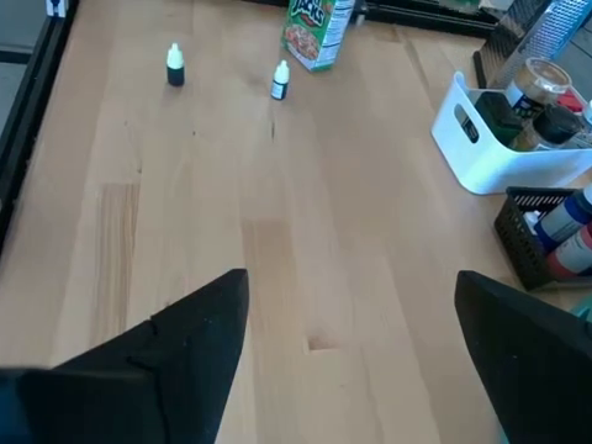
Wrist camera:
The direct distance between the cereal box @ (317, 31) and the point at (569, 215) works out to 366 mm.
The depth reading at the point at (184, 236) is 370 mm.
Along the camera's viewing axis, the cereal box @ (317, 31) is 508 mm out.
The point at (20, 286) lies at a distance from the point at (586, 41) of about 3880 mm.
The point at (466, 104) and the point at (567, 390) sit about 442 mm from each other.
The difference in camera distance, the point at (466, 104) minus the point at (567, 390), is 382 mm.
